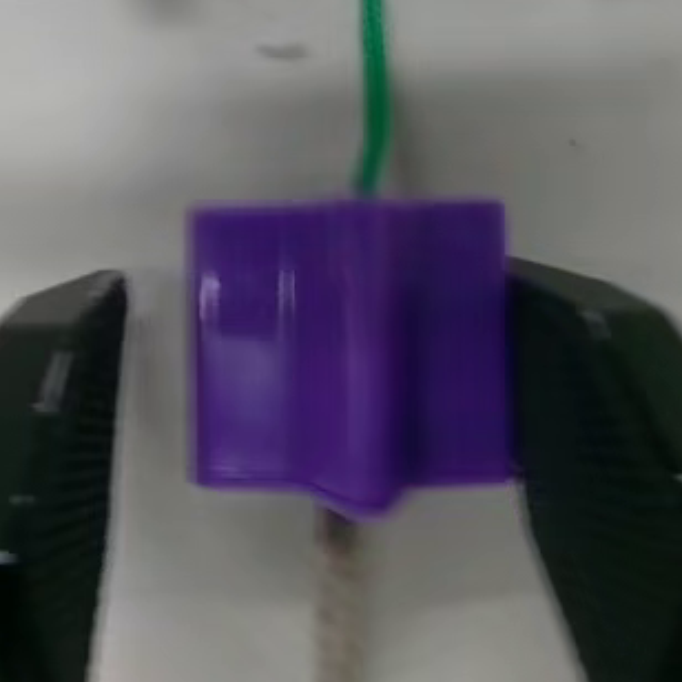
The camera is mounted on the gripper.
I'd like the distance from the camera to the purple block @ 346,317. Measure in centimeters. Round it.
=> 9 cm.
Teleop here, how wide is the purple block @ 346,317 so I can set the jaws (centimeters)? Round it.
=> 3 cm.
